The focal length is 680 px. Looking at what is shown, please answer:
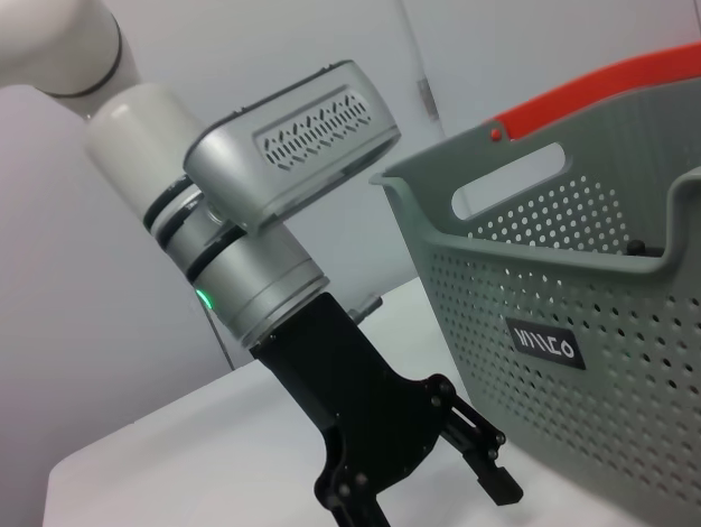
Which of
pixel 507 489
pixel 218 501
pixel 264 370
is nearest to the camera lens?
pixel 507 489

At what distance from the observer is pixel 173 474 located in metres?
0.604

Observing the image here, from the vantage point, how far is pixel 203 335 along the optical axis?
844mm

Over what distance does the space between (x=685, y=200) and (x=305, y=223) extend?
2.117 ft

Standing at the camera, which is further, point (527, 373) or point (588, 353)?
point (527, 373)

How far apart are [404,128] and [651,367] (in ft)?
2.009

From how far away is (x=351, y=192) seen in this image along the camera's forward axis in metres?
0.857

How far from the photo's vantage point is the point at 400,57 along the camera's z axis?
2.742 feet

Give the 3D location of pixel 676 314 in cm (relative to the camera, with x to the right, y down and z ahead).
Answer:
(12.5, 2.0, 26.2)

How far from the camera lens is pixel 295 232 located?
848mm

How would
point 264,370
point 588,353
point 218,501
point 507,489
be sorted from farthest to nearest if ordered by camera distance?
point 264,370 > point 218,501 > point 507,489 > point 588,353

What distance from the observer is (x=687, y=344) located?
26.5 centimetres

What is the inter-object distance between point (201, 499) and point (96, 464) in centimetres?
19.7

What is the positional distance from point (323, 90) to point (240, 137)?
4.8 cm

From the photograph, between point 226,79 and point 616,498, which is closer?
point 616,498

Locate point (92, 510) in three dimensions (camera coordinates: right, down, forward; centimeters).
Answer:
(-22.5, 21.6, 60.0)

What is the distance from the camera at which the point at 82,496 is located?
63.4 centimetres

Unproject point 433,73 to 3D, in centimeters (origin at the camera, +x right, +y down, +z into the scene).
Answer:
(10.4, -23.6, 84.6)

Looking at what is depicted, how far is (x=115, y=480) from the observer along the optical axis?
2.094ft

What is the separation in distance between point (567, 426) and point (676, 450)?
0.078 meters

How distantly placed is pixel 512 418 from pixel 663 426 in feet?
0.464

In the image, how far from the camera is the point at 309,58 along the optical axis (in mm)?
810

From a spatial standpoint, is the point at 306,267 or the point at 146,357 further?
the point at 146,357
